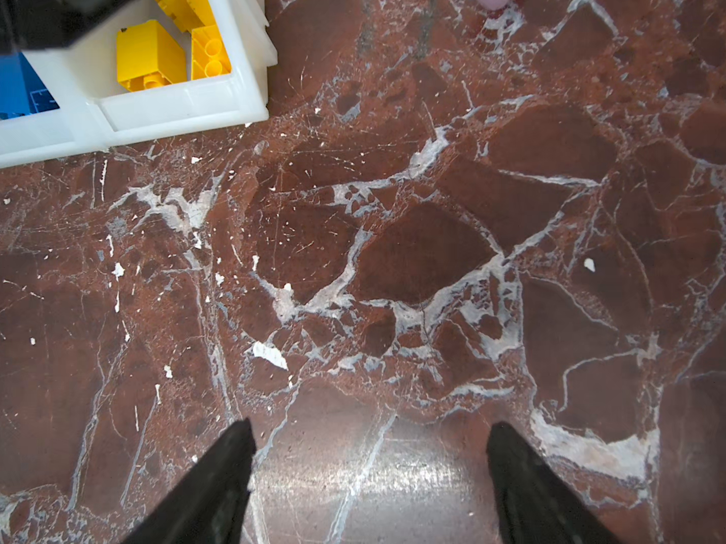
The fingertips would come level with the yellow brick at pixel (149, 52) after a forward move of 20.6 centimetres.
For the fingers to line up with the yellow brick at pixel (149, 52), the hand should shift 14.6 centimetres to the left.
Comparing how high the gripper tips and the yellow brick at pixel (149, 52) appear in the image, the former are lower.
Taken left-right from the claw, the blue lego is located 23.9 centimetres to the left.
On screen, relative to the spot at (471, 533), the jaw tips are higher.
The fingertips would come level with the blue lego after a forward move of 19.4 centimetres.
